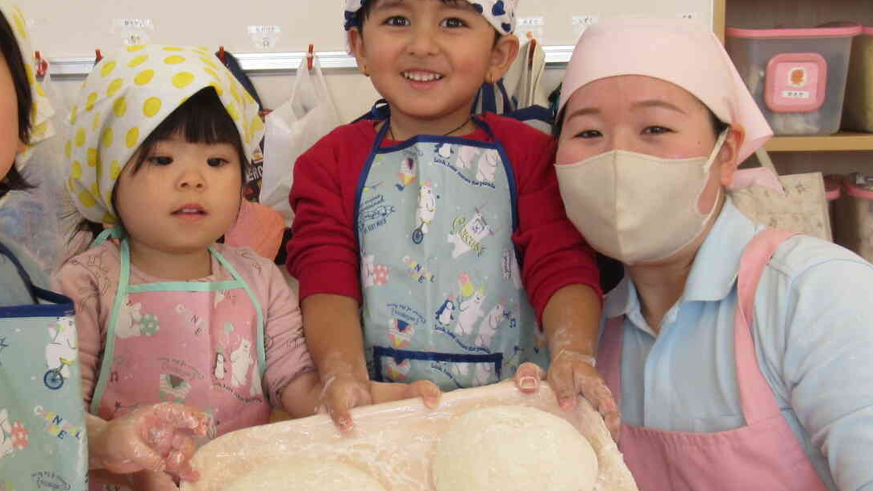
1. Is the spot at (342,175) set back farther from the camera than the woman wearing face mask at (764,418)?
Yes.
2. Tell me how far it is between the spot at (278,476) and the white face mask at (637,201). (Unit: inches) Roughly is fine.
18 in.
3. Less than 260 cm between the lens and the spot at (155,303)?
Yes.
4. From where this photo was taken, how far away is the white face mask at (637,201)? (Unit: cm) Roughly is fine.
123 cm.
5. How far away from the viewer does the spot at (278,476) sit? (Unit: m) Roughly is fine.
1.12 m.
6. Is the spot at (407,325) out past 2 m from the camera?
No.
